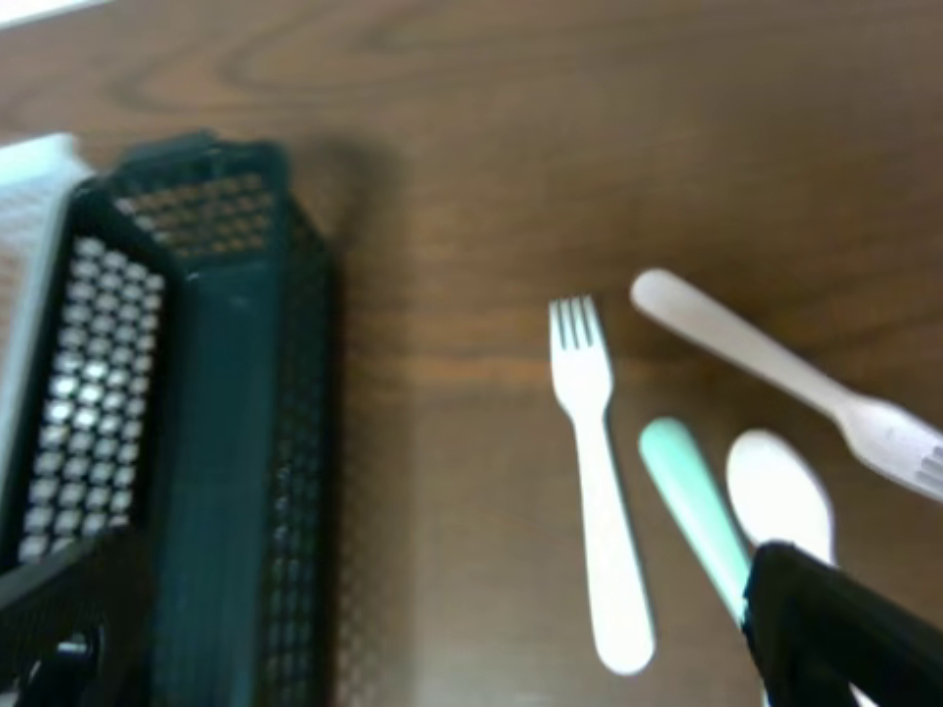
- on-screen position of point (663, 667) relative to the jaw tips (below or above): below
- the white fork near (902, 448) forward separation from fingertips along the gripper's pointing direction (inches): 5.7
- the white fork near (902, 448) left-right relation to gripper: right
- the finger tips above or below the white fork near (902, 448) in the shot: below
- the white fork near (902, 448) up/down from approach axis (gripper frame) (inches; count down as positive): 2.8
